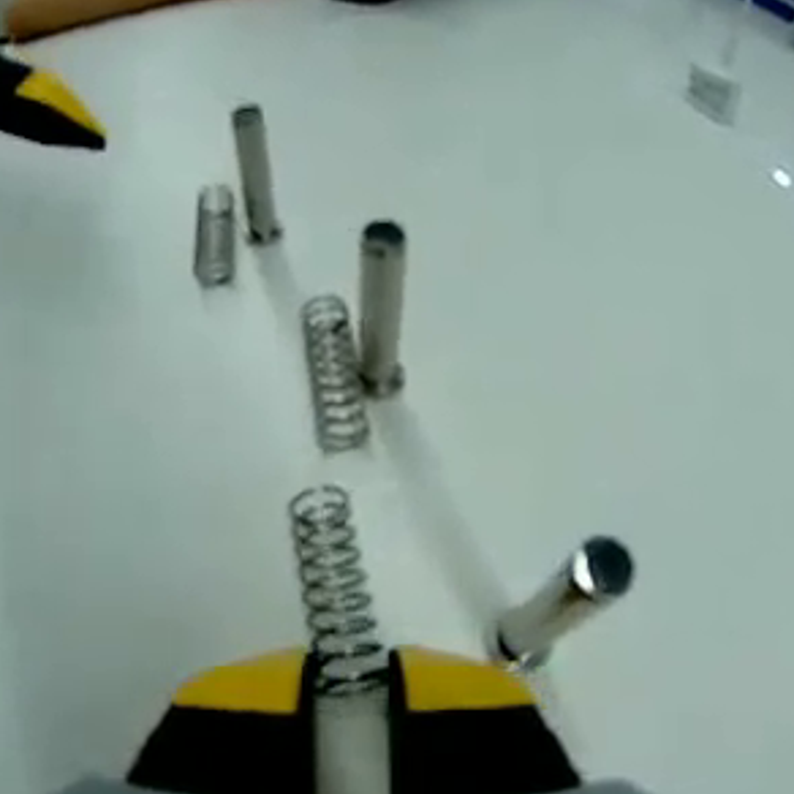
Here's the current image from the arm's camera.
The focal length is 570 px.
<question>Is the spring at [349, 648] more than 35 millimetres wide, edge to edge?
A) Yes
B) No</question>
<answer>B)</answer>
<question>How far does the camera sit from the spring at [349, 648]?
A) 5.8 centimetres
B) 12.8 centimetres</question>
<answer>B)</answer>
